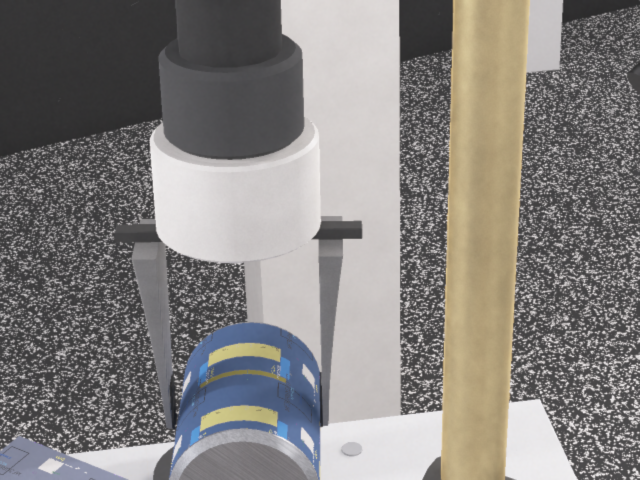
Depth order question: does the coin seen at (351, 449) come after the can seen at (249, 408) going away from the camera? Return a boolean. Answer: True
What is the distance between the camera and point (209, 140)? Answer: 2.4 feet
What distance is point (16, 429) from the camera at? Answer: 8.9 feet
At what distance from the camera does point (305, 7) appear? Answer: 7.3 feet
